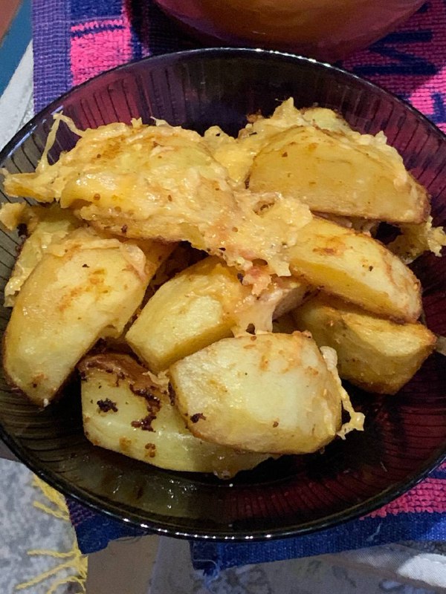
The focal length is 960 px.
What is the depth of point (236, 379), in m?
0.29
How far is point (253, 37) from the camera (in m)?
0.40
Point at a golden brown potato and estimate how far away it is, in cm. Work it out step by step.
Position in the image: (261, 393)
Endpoints: (172, 383), (359, 416)
Size in the image = sqrt((359 - 172)**2 + (416 - 383)**2) = 190 px
True size ~ 5.8 cm
Depth = focal length * true size / size in the image = 960 * 5.8 / 190 = 29.3 cm
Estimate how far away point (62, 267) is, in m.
0.31
